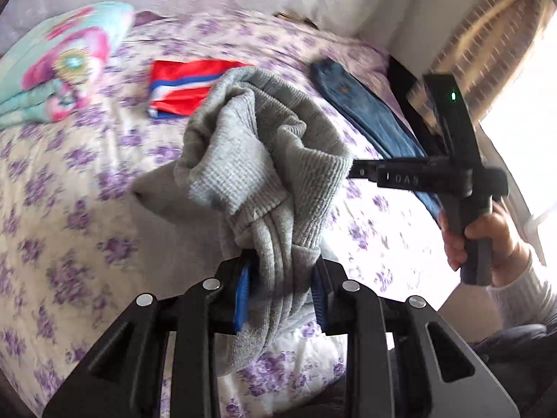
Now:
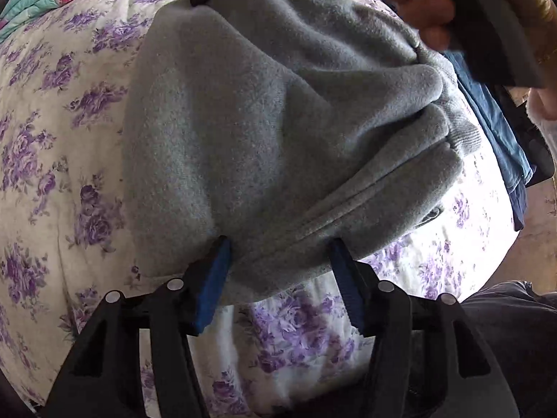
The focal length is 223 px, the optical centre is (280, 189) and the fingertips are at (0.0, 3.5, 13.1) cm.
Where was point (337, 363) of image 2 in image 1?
[296, 388]
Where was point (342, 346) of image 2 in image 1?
[296, 378]
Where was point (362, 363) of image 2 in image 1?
[314, 389]
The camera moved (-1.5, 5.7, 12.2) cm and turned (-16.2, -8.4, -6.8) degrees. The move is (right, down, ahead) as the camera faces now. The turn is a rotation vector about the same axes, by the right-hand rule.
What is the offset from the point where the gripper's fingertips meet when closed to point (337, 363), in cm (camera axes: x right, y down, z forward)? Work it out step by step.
In image 1: (296, 388)
Lens distortion: too large to triangulate
Depth: about 12.1 cm
Right of the camera: about 4.1 cm
Down from the camera: about 12.6 cm
From the fingertips = (right, down, depth) - fingertips = (4.1, 12.6, 12.1) - (0.0, 3.5, 13.1) = (4.1, 9.1, -1.0) cm
Between the fingers? no
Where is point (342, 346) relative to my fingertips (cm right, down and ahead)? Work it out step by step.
In image 1: (296, 378)
Lens distortion: too large to triangulate
Depth: about 12.5 cm
Right of the camera: about 4.4 cm
Down from the camera: about 11.3 cm
From the fingertips = (right, down, depth) - fingertips = (4.4, 11.3, 12.5) - (0.0, 3.5, 13.1) = (4.4, 7.8, -0.6) cm
Between the fingers? no
